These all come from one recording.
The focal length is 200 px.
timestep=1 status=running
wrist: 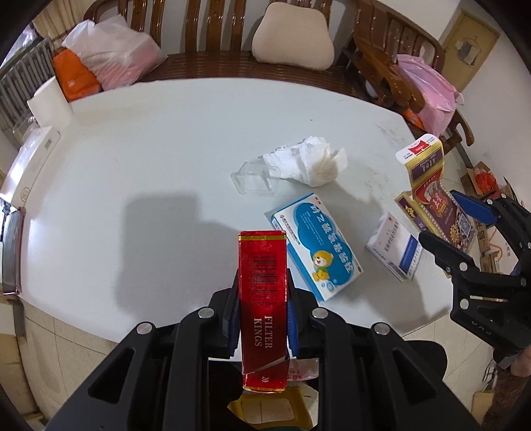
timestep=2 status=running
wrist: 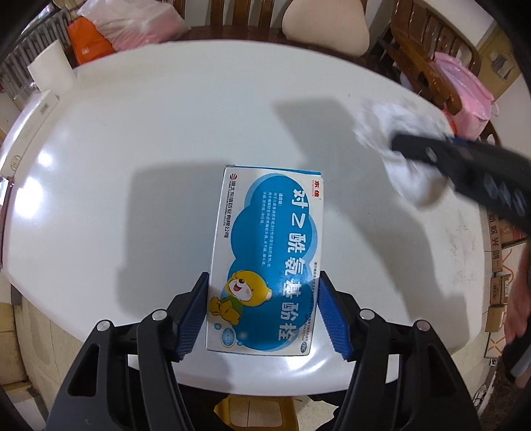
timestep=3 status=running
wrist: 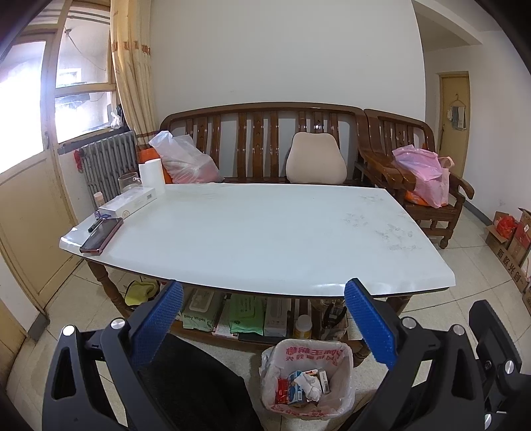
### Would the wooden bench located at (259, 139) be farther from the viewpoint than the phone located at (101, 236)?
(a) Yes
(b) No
a

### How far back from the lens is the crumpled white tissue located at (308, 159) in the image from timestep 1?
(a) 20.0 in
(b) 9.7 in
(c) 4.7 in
b

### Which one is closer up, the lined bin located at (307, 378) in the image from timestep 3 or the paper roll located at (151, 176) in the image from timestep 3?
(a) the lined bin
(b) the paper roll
a

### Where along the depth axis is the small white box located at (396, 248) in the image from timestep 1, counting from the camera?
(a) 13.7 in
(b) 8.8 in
b

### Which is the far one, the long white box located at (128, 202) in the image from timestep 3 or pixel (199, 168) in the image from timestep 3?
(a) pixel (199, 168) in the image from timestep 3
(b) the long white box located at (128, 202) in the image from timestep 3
a

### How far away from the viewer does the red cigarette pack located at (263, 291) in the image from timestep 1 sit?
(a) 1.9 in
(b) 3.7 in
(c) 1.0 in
b

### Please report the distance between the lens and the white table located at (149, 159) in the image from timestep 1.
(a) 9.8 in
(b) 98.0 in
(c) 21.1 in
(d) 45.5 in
a

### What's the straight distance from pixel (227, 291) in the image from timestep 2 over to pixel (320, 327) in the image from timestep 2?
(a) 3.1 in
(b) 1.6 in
a

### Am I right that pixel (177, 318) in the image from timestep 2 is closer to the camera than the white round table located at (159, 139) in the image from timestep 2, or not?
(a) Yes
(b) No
a

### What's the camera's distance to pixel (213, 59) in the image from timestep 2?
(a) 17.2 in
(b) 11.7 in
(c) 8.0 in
c

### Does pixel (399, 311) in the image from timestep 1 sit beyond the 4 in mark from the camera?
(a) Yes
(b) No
a

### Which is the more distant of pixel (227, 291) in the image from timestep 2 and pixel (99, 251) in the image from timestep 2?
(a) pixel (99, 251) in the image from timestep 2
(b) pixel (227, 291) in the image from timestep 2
a

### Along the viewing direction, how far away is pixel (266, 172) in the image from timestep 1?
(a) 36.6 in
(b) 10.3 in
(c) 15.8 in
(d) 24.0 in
b

